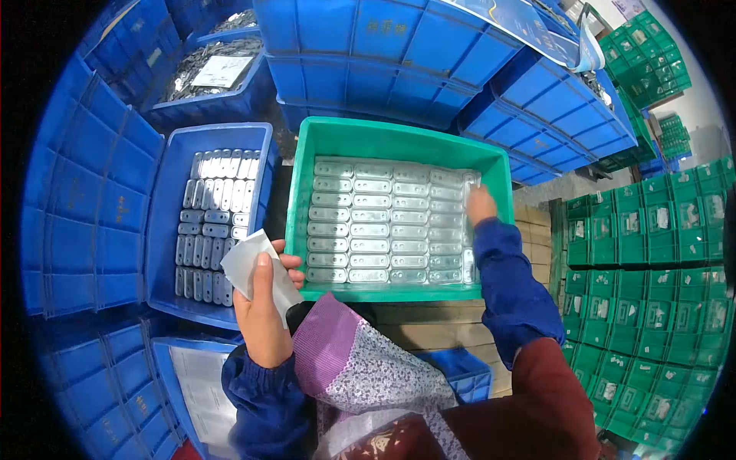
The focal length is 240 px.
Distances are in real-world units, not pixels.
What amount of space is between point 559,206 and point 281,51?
4.311ft

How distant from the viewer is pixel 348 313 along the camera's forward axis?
1.218ft

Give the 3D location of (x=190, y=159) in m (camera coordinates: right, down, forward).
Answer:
(-0.652, -0.278, 0.566)

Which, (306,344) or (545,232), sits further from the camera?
(545,232)

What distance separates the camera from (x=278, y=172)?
65.1 centimetres

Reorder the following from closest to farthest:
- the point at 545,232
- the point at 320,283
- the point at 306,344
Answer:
the point at 306,344 < the point at 320,283 < the point at 545,232

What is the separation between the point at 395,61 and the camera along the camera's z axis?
0.394 m

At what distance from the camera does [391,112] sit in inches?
23.78

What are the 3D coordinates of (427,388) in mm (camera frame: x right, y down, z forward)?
(73, 242, 331)

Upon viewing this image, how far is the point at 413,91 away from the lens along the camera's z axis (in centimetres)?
49.0

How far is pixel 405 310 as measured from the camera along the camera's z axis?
30.98 inches

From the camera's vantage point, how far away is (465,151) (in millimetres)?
522

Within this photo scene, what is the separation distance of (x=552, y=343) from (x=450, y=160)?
0.500m

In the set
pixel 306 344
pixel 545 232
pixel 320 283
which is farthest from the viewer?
pixel 545 232

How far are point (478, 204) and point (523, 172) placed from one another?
44.6 centimetres

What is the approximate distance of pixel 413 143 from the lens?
20.42 inches

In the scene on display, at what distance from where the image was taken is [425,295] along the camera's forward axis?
0.424 meters

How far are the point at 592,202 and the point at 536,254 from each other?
416mm

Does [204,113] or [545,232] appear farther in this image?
[545,232]

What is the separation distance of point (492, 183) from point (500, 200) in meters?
0.065

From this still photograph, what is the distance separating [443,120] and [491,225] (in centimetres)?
38.4

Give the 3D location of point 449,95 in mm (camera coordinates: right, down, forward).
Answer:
(159, -356, 478)
